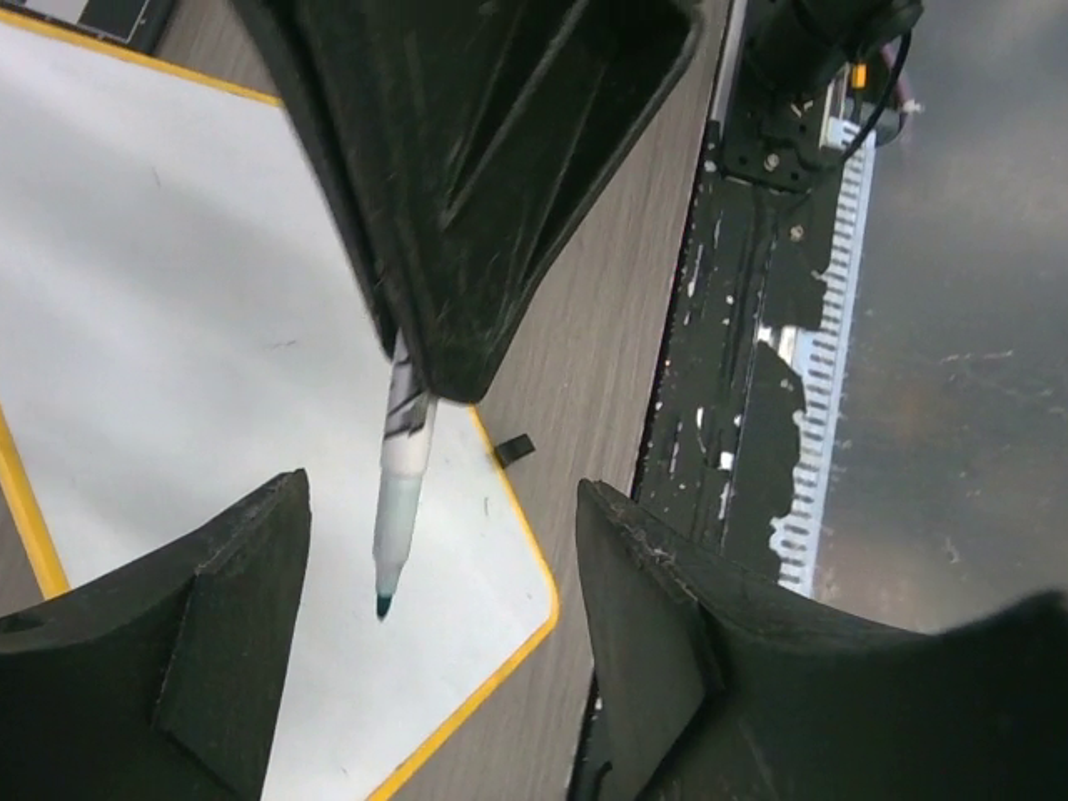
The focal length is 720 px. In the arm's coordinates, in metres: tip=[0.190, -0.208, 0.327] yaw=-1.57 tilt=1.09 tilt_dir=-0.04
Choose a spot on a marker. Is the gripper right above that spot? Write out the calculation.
Marker: pixel (409, 399)
Going straight down, the gripper lands at: (439, 491)
Gap right in the picture: about -0.006 m
Gap up in the picture: about 0.016 m
Picture right, in the arm's axes = (cos(yaw), sin(yaw)) = (cos(-1.57), sin(-1.57)) = (0.001, -1.000)
Picture up, in the arm's axes = (-sin(yaw), cos(yaw)) = (1.000, 0.001)
Move = gap right * picture right + gap up * picture up = -0.006 * (0.001, -1.000) + 0.016 * (1.000, 0.001) = (0.016, 0.006) m
New position = tip + move = (0.190, -0.208) + (0.016, 0.006) = (0.206, -0.202) m
Length of the move = sqrt(0.016^2 + 0.006^2) = 0.017 m
Lined up (within 0.02 m)? 0.017 < 0.02, so yes
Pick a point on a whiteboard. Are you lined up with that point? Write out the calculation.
Whiteboard: pixel (110, 201)
Going straight down, the gripper lands at: (439, 491)
Gap right in the picture: about -0.126 m
Gap up in the picture: about 0.129 m
Picture right, in the arm's axes = (cos(yaw), sin(yaw)) = (cos(-1.57), sin(-1.57)) = (0.001, -1.000)
Picture up, in the arm's axes = (-sin(yaw), cos(yaw)) = (1.000, 0.001)
Move = gap right * picture right + gap up * picture up = -0.126 * (0.001, -1.000) + 0.129 * (1.000, 0.001) = (0.129, 0.126) m
New position = tip + move = (0.190, -0.208) + (0.129, 0.126) = (0.319, -0.082) m
Length of the move = sqrt(0.129^2 + 0.126^2) = 0.180 m
Lined up (within 0.02 m)? 0.180 >= 0.02, so no
